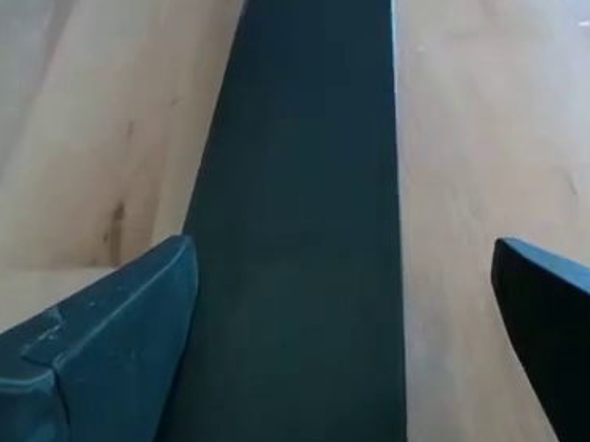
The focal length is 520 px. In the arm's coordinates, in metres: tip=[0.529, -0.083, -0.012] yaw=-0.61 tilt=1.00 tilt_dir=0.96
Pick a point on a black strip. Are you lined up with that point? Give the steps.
Black strip: pixel (291, 388)
Going straight down, the gripper lands at: (346, 264)
Gap right in the image ~ -0.012 m
Gap up in the image ~ -0.027 m
Image right, in the arm's axes = (cos(yaw), sin(yaw)) = (cos(-0.61), sin(-0.61)) = (0.820, -0.573)
Image up, in the arm's axes = (-sin(yaw), cos(yaw)) = (0.573, 0.820)
Move = gap right * image right + gap up * image up = -0.012 * (0.820, -0.573) + (-0.027) * (0.573, 0.820) = (-0.025, -0.015) m
New position = tip + move = (0.529, -0.083) + (-0.025, -0.015) = (0.504, -0.098) m
Distance to move = sqrt((-0.025)**2 + (-0.015)**2) = 0.029 m
Lined up (within 0.02 m)? 0.029 >= 0.02, so no
